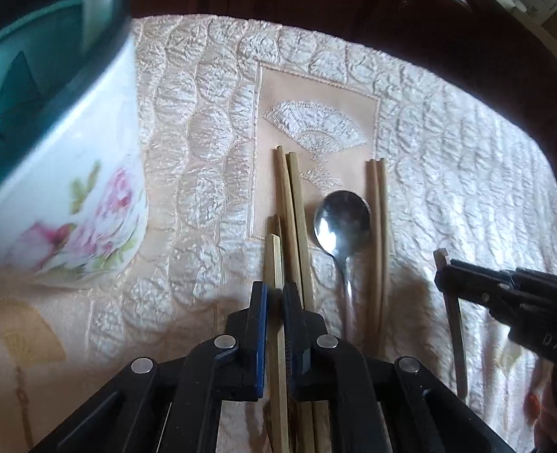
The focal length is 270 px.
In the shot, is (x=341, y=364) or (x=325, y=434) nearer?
(x=341, y=364)

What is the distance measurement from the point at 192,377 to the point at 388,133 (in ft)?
0.703

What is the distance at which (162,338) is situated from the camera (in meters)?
0.119

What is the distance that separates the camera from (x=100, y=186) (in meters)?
0.068

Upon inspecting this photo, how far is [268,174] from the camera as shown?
0.171 m

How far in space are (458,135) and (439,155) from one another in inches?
1.53

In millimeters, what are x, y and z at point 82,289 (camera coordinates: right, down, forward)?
(-111, 36, 118)

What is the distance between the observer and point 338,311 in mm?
147

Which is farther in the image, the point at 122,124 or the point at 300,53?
the point at 300,53

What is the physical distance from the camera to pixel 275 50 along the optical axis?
170 millimetres

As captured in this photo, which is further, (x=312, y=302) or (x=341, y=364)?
(x=312, y=302)

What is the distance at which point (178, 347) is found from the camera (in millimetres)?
119

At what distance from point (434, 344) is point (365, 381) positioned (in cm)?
13.2

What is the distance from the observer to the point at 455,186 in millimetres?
212

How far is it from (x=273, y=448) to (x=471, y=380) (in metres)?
0.160

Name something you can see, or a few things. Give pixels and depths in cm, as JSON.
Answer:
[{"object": "flowered cup", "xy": [59, 187], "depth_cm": 4.9}, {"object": "quilted tablecloth", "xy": [198, 187], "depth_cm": 15.6}, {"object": "chopsticks", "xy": [291, 213], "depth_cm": 16.0}]

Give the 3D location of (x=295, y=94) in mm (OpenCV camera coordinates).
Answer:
(13, -98, 181)

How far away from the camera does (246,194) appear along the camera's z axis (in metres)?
0.161
